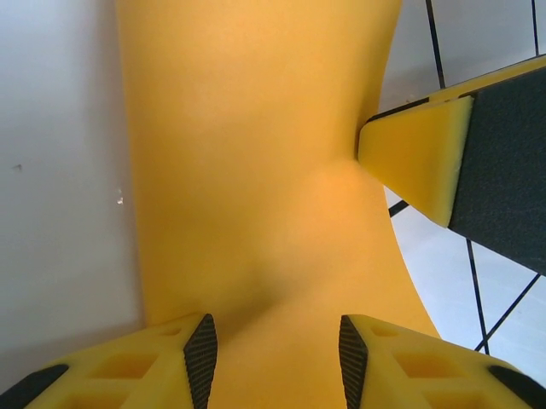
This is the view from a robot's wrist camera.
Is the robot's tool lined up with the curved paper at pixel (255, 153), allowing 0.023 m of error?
No

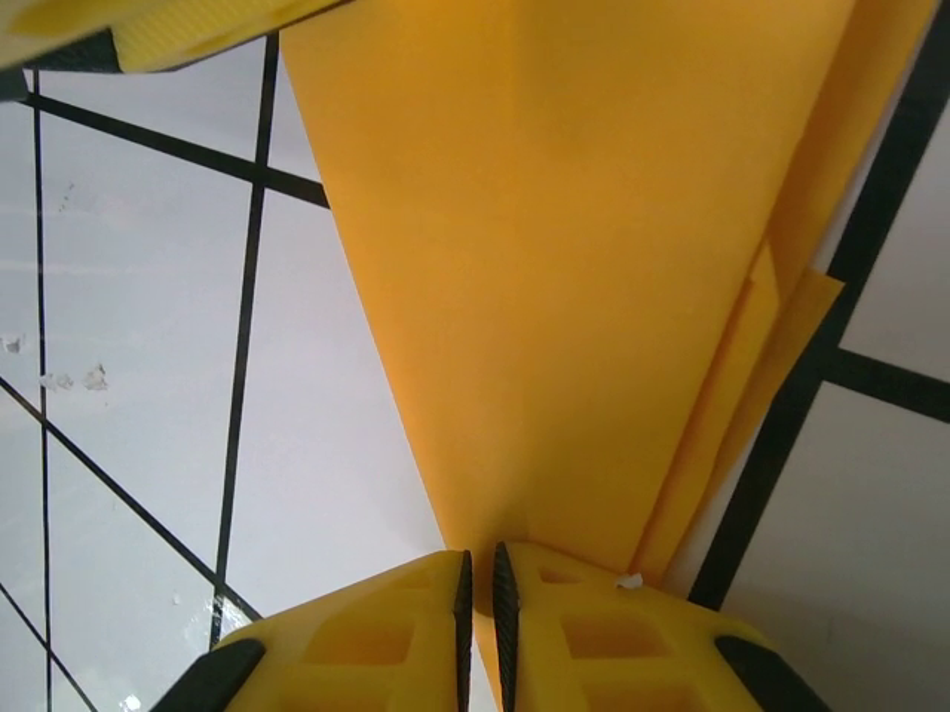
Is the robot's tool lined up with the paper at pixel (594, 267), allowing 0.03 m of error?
No

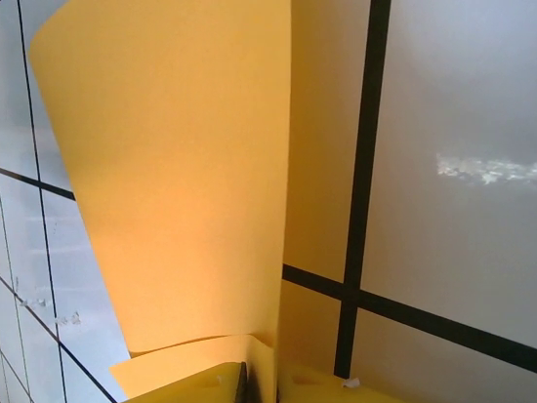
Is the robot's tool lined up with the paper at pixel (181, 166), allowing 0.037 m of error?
No

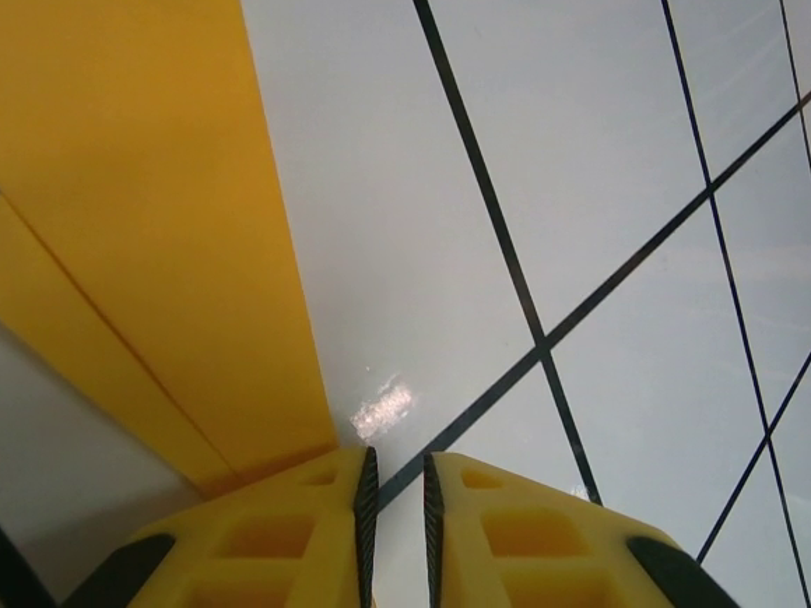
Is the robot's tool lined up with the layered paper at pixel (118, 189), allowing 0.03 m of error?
No

